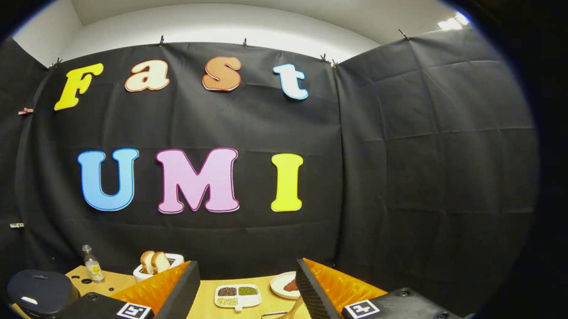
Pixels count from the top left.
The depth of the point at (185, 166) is 76.3 cm.
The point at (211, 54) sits 91.9 cm from the camera.
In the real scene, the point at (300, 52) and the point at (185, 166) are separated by 124.3 cm, point to point.
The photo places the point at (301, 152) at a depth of 108.1 cm.
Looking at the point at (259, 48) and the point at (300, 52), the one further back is the point at (300, 52).
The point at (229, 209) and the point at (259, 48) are 112.8 cm apart.
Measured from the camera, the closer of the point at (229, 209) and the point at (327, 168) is the point at (229, 209).
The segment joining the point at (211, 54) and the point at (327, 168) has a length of 100.9 cm.
